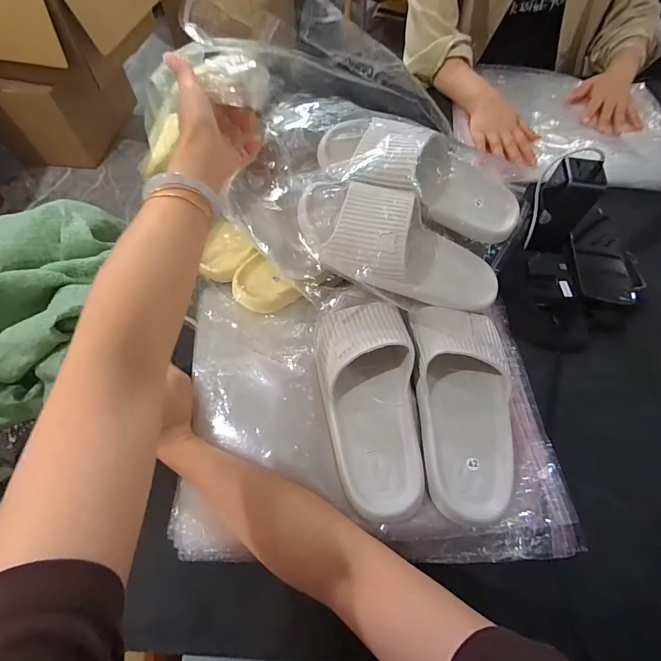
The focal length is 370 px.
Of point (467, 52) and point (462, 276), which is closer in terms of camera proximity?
point (462, 276)

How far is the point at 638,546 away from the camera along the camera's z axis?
401mm

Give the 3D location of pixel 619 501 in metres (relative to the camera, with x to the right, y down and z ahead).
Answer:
(0.328, 0.194, 0.418)

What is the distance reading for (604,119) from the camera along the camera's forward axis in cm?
71.0

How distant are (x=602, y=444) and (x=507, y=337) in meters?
0.17

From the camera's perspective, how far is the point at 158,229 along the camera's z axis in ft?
0.87

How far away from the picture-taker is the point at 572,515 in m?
0.36

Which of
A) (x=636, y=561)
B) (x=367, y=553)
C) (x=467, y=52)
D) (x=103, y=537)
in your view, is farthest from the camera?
(x=467, y=52)

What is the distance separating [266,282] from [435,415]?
272mm

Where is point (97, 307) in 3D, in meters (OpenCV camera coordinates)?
(-0.146, -0.014, 0.231)

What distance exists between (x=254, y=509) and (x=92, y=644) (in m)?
0.19

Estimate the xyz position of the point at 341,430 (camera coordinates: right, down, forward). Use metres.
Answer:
(0.012, 0.108, 0.399)

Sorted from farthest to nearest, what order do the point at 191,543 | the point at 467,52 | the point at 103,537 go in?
the point at 467,52
the point at 191,543
the point at 103,537

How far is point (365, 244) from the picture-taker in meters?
0.40

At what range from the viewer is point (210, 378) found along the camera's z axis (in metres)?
0.43

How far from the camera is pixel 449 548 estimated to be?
368 mm

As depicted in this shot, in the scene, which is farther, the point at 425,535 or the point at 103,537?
the point at 425,535

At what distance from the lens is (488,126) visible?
2.213ft

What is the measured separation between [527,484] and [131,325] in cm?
40.3

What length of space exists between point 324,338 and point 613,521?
391mm

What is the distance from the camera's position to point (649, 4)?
0.78m

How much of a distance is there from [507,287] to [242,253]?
1.187 feet

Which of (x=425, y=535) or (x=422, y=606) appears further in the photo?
(x=425, y=535)
